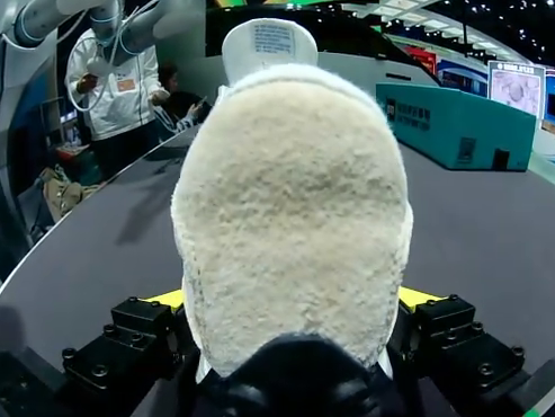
the surface at (134, 180) depth value = 37 cm
the surface at (121, 271) distance to camera = 17 cm
closer one (the surface at (450, 320), the surface at (393, 15)) = the surface at (450, 320)
the surface at (240, 276) depth (from camera) = 6 cm
the surface at (474, 230) camera distance = 18 cm
the surface at (480, 266) z distance from camera = 14 cm
distance the surface at (134, 180) to the surface at (393, 15) = 608 cm
